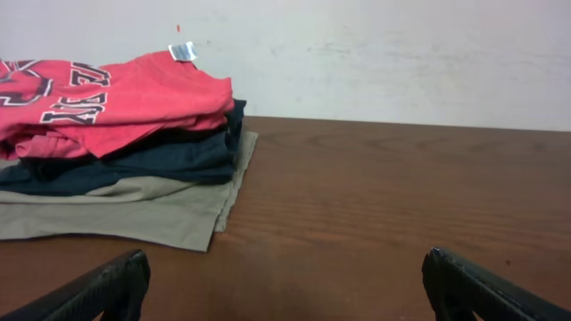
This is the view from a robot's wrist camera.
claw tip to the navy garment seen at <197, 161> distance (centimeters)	26.7
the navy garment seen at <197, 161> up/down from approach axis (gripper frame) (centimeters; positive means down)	7.7
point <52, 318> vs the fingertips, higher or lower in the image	lower
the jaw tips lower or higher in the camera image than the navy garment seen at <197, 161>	lower
